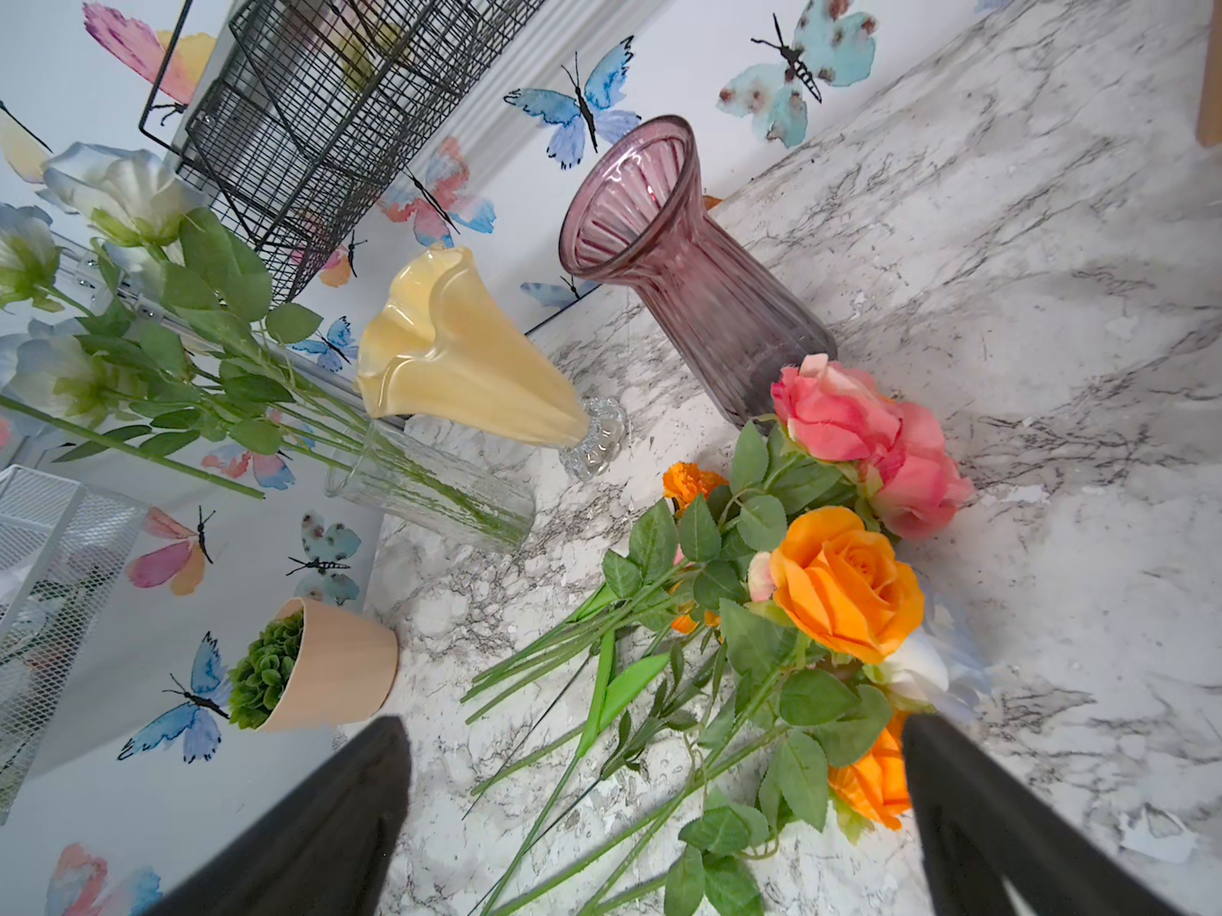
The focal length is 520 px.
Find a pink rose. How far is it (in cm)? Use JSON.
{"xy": [836, 414], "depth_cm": 29.5}
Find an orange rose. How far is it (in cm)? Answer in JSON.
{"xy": [851, 596], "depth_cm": 23.9}
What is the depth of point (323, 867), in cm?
7.5
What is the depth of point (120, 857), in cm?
56.3
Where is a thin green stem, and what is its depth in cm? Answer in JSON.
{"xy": [73, 430], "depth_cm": 39.1}
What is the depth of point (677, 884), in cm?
31.8
